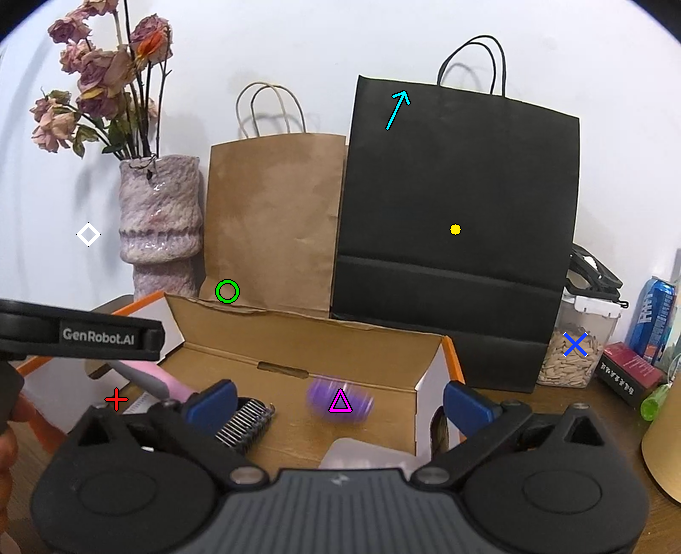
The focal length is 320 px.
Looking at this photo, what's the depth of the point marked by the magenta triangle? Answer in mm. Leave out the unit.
255
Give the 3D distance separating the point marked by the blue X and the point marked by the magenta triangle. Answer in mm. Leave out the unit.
292
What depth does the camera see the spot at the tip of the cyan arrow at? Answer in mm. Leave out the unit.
264
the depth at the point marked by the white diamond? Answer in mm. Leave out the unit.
527
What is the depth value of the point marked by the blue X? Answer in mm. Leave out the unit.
308
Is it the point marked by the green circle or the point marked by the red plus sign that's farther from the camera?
point marked by the green circle
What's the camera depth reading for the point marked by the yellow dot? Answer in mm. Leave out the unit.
293
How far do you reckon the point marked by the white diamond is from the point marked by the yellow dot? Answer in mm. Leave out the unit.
724
